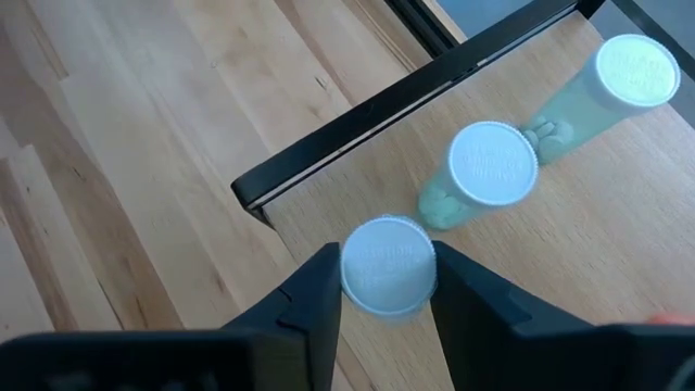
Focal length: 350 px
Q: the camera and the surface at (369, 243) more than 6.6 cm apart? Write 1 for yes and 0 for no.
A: 1
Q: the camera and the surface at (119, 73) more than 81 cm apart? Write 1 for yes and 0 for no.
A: 0
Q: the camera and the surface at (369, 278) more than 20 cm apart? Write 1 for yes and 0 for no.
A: 0
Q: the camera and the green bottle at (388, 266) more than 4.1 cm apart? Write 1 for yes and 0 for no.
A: 1
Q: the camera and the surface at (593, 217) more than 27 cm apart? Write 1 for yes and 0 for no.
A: 0
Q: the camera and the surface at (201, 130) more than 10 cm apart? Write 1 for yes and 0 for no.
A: 1
